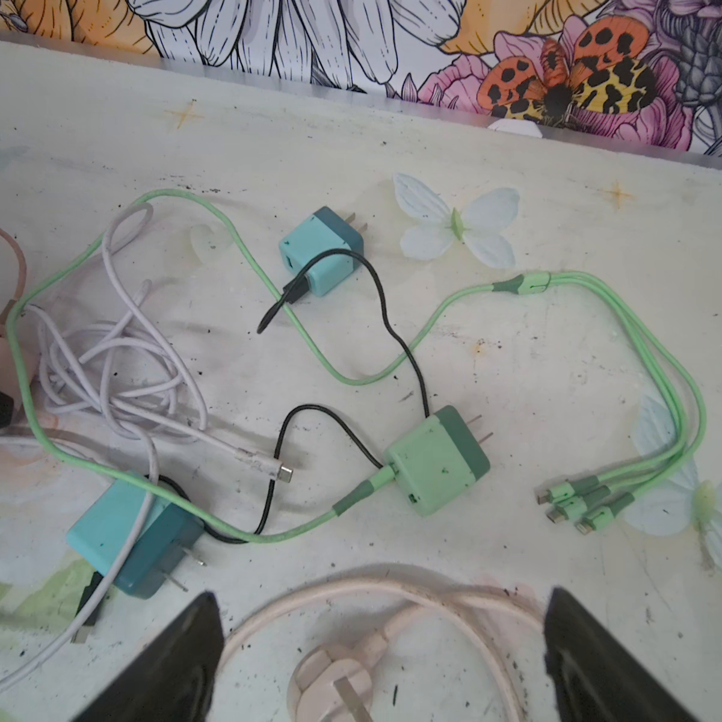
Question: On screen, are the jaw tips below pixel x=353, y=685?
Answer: No.

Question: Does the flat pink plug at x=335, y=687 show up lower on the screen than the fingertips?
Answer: Yes.

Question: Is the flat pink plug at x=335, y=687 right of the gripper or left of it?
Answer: Horizontally, the flat pink plug at x=335, y=687 is offset from the gripper to the left.

